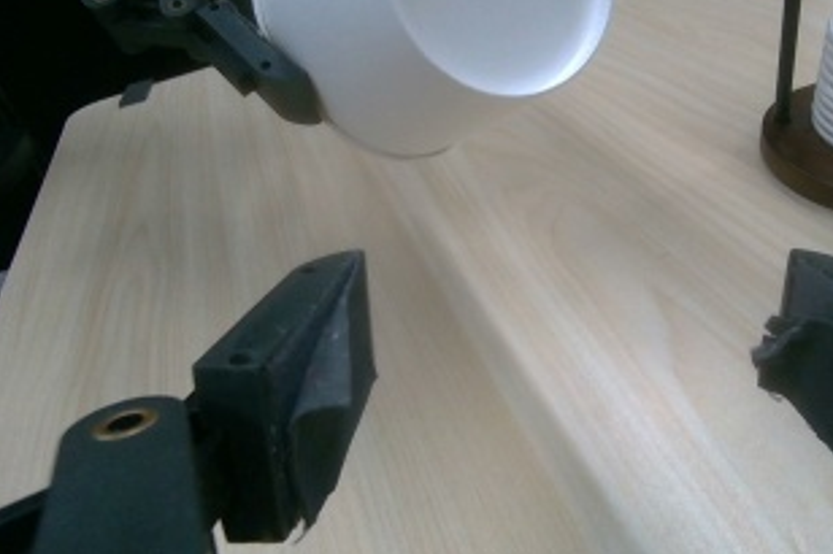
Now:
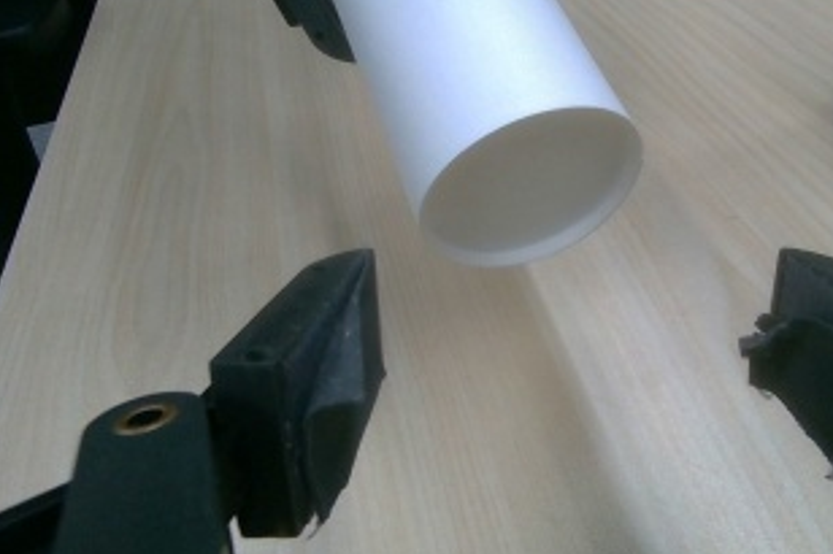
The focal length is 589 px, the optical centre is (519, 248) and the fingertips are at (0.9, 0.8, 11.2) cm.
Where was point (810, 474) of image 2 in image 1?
[761, 480]
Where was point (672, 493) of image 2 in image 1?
[630, 516]
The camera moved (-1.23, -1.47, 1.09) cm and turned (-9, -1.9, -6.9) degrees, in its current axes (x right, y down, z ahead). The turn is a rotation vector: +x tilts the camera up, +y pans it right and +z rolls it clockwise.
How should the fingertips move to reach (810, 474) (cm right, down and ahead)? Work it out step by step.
Same point in image 1: (761, 480)
Lens distortion: small
Without the rotation = (761, 480) rotated by (9, 1.9, 6.9) degrees = (748, 408)
Disparity in y = 408 − 474 = -66 px
Pixels from centre = 408 − 248 = 160 px
Depth = (focal length × move down − pixels from centre × move ahead) / disparity = (589 × (-1.47) − 160 × 1.09) / (-66) = (-865.83 − 174.4) / (-66) = -1040.23 / (-66) = 15.8 cm
Right of the camera = (x − centre x) × depth / focal length = (810 − 519) × 15.8 / 589 = 7.8 cm
Down from the camera = (y − centre y) × depth / focal length = (474 − 248) × 15.8 / 589 = 6.1 cm
Offset = (right, down, depth) − fingertips = (7.8, 6.1, 15.8) − (0.9, 0.8, 11.2) = (6.9, 5.3, 4.6) cm
If I closed now, would that point be between the fingertips? no
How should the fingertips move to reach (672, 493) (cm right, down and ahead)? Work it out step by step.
Same point in image 1: (630, 516)
Lens distortion: small
Without the rotation = (630, 516) rotated by (9, 1.9, 6.9) degrees = (617, 424)
Disparity in y = 424 − 493 = -69 px
Pixels from centre = 424 − 248 = 176 px
Depth = (focal length × move down − pixels from centre × move ahead) / disparity = (589 × (-1.47) − 176 × 1.09) / (-69) = (-865.83 − 191.84) / (-69) = -1057.67 / (-69) = 15.3 cm
Right of the camera = (x − centre x) × depth / focal length = (672 − 519) × 15.3 / 589 = 4.0 cm
Down from the camera = (y − centre y) × depth / focal length = (493 − 248) × 15.3 / 589 = 6.4 cm
Offset = (right, down, depth) − fingertips = (4.0, 6.4, 15.3) − (0.9, 0.8, 11.2) = (3.1, 5.6, 4.1) cm
If I closed now, would that point be between the fingertips? no
